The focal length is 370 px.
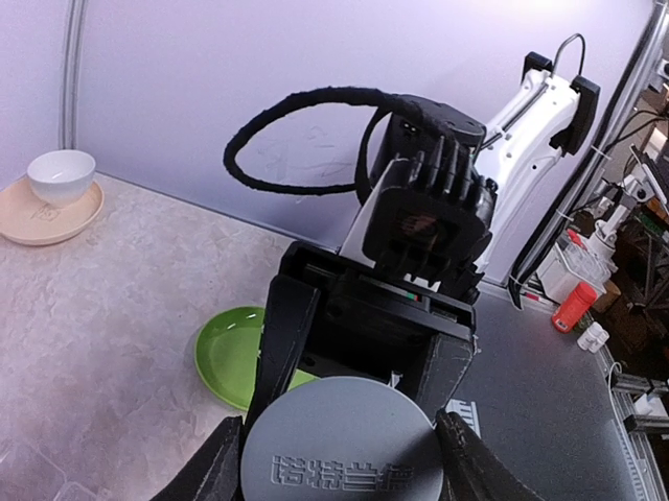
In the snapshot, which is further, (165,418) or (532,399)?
(532,399)

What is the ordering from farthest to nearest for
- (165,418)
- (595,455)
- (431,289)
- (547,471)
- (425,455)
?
(595,455)
(547,471)
(165,418)
(431,289)
(425,455)

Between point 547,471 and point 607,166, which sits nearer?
point 547,471

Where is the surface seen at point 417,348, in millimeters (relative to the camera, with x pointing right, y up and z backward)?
(37, -44, -162)

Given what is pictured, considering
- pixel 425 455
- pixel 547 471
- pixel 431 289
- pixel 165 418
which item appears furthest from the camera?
pixel 547 471

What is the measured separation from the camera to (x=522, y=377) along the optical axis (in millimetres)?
536

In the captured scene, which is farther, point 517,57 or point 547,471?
point 517,57

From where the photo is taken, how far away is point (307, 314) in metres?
0.151

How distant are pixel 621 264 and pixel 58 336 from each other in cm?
421.3

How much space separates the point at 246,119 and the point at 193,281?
307 mm

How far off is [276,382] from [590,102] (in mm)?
426

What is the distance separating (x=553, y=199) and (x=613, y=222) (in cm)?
70.3

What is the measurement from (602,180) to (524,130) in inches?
17.43

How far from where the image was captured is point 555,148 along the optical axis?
14.98 inches

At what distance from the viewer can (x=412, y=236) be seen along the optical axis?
0.120 m

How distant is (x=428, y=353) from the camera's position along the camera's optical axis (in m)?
0.148

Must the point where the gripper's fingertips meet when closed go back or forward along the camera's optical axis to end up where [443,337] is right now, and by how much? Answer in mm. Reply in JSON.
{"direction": "forward", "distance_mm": 57}

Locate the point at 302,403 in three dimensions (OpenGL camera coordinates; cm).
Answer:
(-0.8, -3.7, -8.4)

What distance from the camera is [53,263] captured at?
408mm

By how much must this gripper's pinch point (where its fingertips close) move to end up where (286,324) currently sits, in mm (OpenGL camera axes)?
(-21, 21, -53)

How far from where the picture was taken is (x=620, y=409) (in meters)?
0.531

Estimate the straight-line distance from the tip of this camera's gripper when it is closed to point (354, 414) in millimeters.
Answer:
16

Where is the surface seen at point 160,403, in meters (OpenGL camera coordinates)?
(-0.182, -0.158, -0.332)

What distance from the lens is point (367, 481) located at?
0.248 ft

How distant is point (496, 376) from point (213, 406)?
0.417 meters

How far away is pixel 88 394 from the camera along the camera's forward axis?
0.995 feet

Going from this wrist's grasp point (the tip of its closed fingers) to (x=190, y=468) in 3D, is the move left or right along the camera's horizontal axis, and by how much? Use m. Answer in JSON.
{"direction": "left", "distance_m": 0.032}
